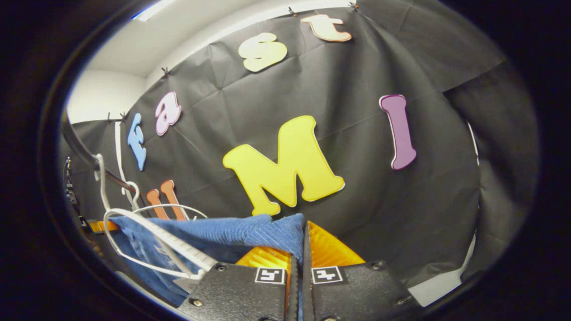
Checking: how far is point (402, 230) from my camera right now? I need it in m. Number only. 0.471
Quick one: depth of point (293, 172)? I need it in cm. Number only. 48.4
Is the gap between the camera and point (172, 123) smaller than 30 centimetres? no
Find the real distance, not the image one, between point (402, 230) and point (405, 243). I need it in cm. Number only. 10.7
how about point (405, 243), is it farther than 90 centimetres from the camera no
